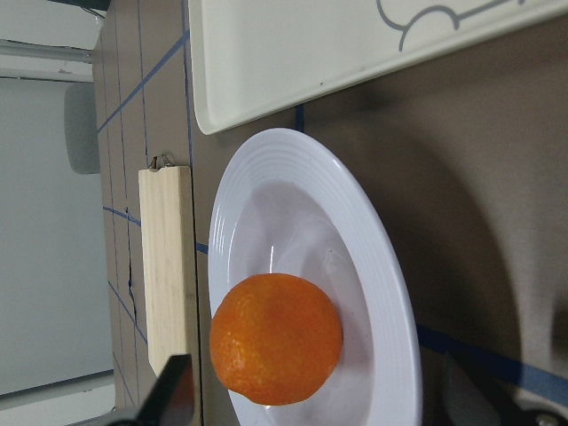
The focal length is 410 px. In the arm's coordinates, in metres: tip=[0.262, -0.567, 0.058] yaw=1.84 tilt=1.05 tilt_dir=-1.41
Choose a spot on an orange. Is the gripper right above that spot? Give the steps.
Orange: at (277, 337)
Spot straight below the gripper: (374, 347)
Offset right in the image ~ -0.044 m
Offset up in the image ~ -0.003 m
Image right, in the arm's axes = (cos(yaw), sin(yaw)) = (cos(1.84), sin(1.84)) = (-0.266, 0.964)
Image up, in the arm's axes = (-sin(yaw), cos(yaw)) = (-0.964, -0.266)
Move = offset right * image right + offset up * image up = -0.044 * (-0.266, 0.964) + (-0.003) * (-0.964, -0.266) = (0.015, -0.042) m
New position = tip + move = (0.262, -0.567) + (0.015, -0.042) = (0.277, -0.609) m
Length of the move = sqrt(0.015**2 + (-0.042)**2) = 0.045 m
Lined up (within 0.02 m)? 0.045 >= 0.02, so no
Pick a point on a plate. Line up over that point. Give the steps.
Plate: at (293, 213)
Spot straight below the gripper: (374, 347)
Offset right in the image ~ -0.087 m
Offset up in the image ~ 0.056 m
Image right, in the arm's axes = (cos(yaw), sin(yaw)) = (cos(1.84), sin(1.84)) = (-0.266, 0.964)
Image up, in the arm's axes = (-sin(yaw), cos(yaw)) = (-0.964, -0.266)
Move = offset right * image right + offset up * image up = -0.087 * (-0.266, 0.964) + 0.056 * (-0.964, -0.266) = (-0.031, -0.099) m
New position = tip + move = (0.262, -0.567) + (-0.031, -0.099) = (0.231, -0.666) m
Length of the move = sqrt((-0.031)**2 + (-0.099)**2) = 0.104 m
Lined up before the move (within 0.02 m)? 0.104 >= 0.02, so no
